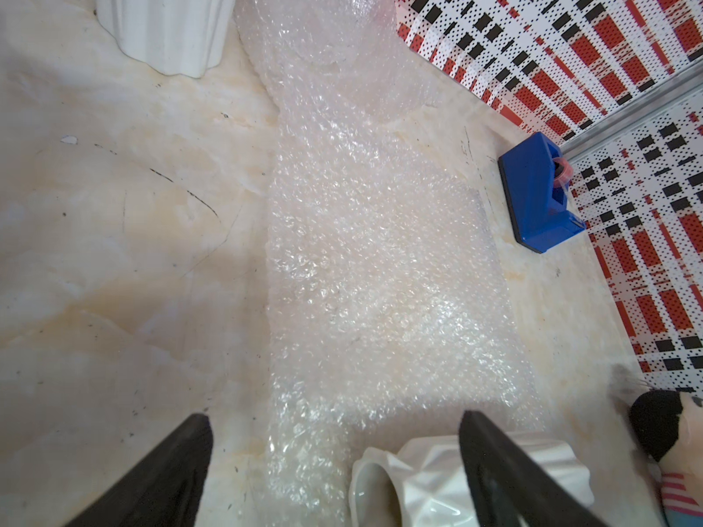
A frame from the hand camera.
Operator: If this photo is mirrored horizontally, which side of the blue dispenser will the short white ribbed vase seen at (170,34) be on, right or left?
Robot: right
Operator: If a pointer landed on the blue dispenser when it was meant for the short white ribbed vase, which direction would correct it, left or right?
Robot: left
